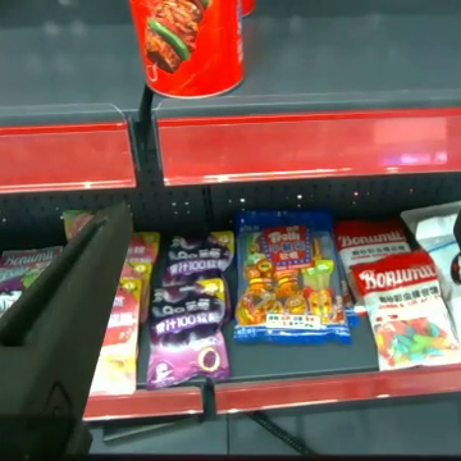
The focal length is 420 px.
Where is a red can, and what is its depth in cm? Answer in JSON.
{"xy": [190, 30], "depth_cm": 22.5}
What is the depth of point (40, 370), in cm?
7.5
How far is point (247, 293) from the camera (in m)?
0.598
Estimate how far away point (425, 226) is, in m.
0.652
